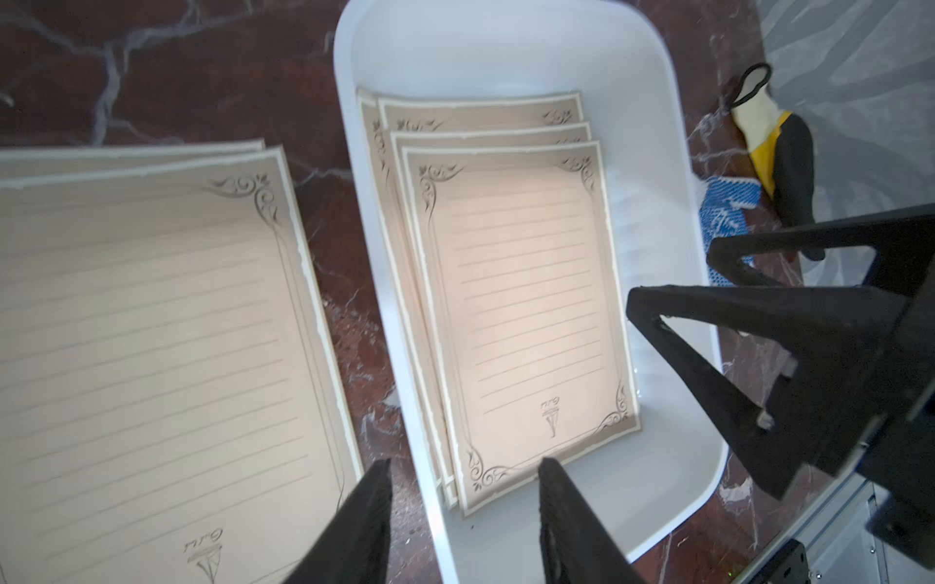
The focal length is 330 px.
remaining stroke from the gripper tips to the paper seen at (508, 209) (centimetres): 20.4
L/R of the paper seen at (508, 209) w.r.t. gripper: right
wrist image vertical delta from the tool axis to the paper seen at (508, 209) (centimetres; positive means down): -2.2
